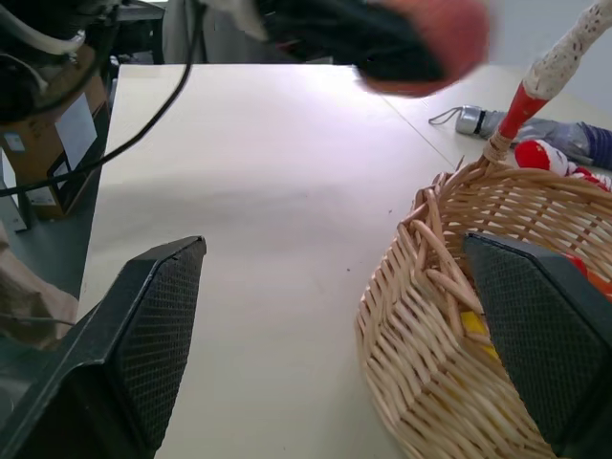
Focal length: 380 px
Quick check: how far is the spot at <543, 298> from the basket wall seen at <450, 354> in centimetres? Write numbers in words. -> nine centimetres
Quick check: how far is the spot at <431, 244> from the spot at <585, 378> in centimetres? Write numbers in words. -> twelve centimetres
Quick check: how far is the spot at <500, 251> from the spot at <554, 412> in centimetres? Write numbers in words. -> three centimetres
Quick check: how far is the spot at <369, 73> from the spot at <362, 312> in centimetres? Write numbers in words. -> thirteen centimetres
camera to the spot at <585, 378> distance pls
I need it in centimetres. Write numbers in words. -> six centimetres
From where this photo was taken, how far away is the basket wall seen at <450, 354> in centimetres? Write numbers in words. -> fifteen centimetres
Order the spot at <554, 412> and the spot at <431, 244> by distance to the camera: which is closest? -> the spot at <554, 412>
